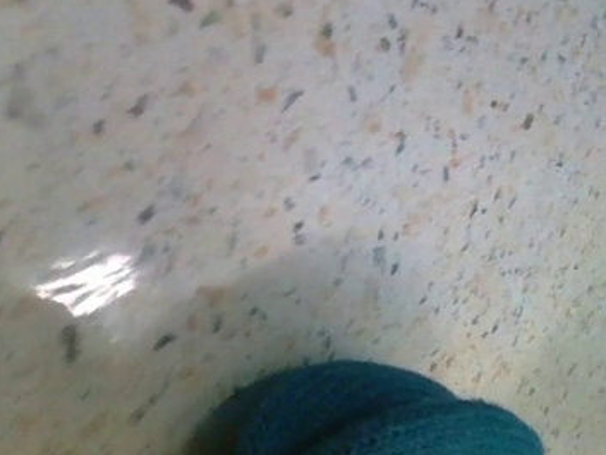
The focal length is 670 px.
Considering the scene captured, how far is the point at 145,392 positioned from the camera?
76 millimetres

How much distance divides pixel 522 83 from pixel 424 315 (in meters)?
0.047

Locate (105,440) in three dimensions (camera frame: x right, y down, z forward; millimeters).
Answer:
(-22, 24, 73)

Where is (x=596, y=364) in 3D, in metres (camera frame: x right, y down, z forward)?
(0.102, 0.048, 0.241)

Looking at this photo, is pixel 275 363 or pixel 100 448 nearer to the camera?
pixel 100 448

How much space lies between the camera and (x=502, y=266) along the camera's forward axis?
0.487ft

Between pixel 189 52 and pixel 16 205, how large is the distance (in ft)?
0.078

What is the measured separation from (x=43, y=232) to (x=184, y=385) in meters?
0.029

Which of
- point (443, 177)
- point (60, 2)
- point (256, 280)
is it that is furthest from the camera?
point (443, 177)

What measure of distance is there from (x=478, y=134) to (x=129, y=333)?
7.7 cm

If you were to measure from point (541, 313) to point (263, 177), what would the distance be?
120 millimetres

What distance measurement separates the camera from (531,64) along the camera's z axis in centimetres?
13.2

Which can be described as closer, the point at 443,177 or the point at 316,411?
the point at 316,411

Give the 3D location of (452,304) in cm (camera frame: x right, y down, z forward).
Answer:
(2.9, 1.5, 13.4)

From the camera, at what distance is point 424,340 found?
12.9 centimetres

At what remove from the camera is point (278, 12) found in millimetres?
77

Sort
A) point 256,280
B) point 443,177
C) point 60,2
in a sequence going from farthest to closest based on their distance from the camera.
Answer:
point 443,177, point 256,280, point 60,2

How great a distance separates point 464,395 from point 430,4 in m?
0.090

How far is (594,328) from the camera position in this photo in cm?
22.5

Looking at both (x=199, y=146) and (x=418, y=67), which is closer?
(x=199, y=146)

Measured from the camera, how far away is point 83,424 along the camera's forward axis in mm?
69

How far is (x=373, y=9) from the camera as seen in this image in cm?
9.0

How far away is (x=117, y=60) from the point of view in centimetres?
6.2
